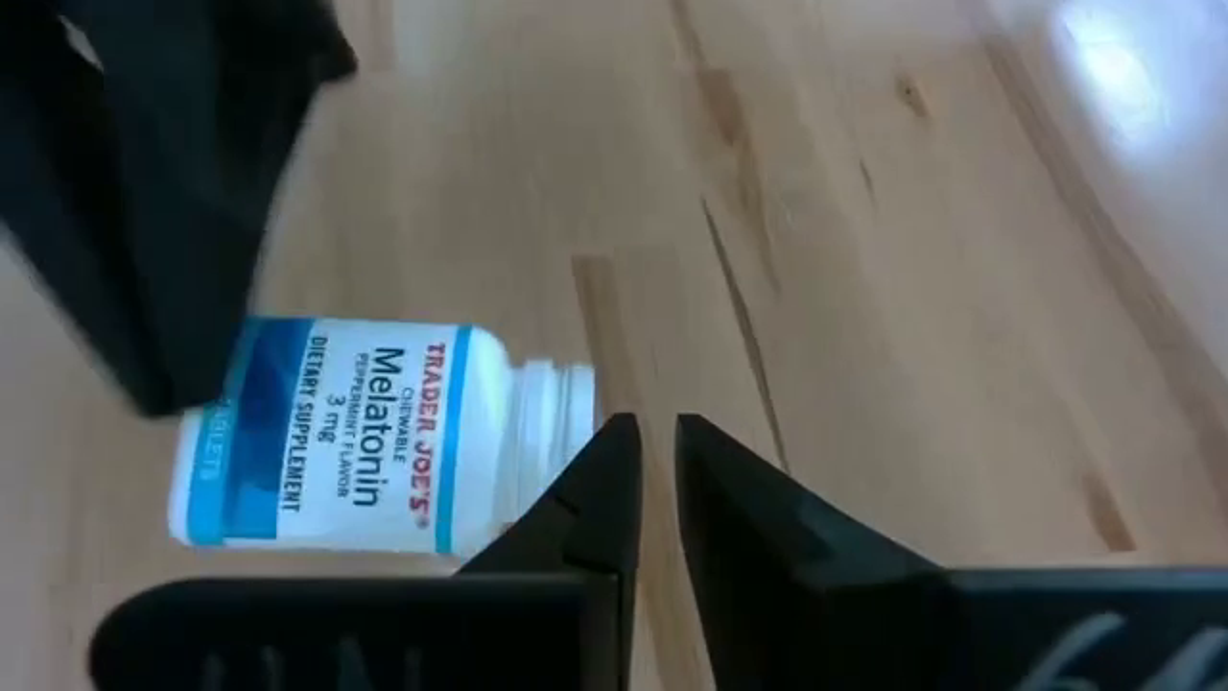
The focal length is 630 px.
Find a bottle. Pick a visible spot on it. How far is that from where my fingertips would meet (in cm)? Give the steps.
Where the fingertips would meet: at (670, 452), depth ≈ 10.9 cm
Bottle: at (355, 436), depth ≈ 12.6 cm
Forward = object depth - fingertip depth = 12.6 - 10.9 = 1.7 cm
Right of the fingertips ≈ -6.1 cm
Down from the fingertips ≈ 0.0 cm
Distance = sqrt(forward^2 + right^2 + down^2) = sqrt(1.7^2 + (-6.1)^2 + 0.0^2) = 6.3 cm
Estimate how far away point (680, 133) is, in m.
0.208
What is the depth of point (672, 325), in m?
0.182
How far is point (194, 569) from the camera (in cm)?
15.1
